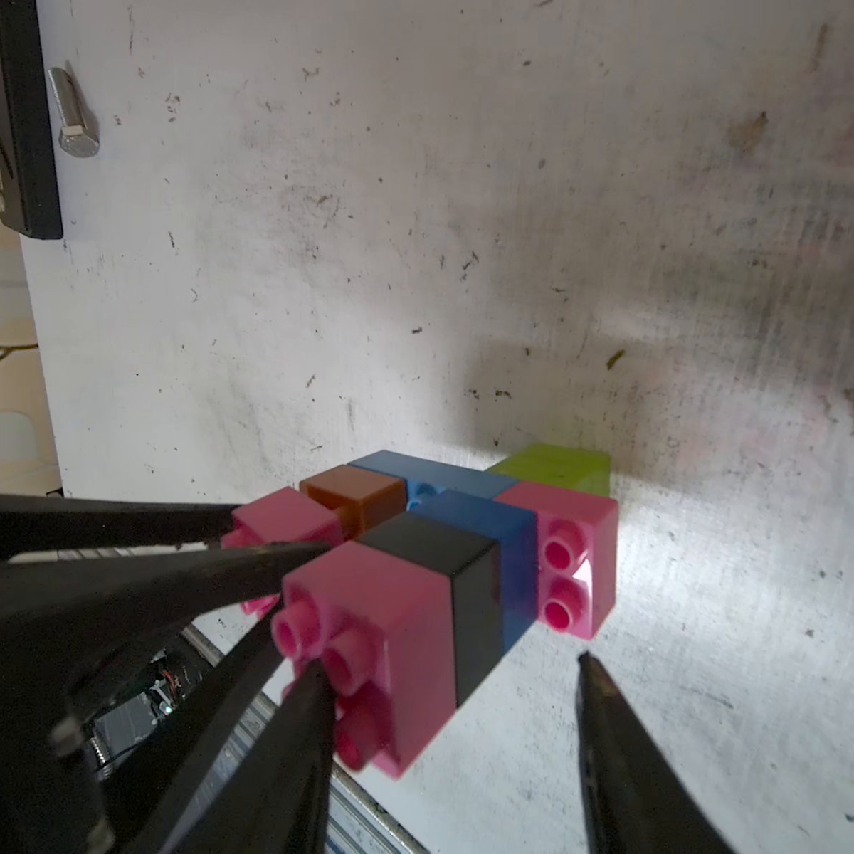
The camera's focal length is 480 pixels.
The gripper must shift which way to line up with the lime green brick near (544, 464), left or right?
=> Right.
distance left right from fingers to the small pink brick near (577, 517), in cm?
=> Right 3.2 cm.
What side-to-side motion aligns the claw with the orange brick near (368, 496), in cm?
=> Left 3.1 cm.
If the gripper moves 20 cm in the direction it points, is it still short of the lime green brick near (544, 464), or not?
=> No.
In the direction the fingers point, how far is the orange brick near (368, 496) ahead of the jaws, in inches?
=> About 2.6 in.
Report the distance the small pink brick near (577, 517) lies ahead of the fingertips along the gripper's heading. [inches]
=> About 1.8 in.
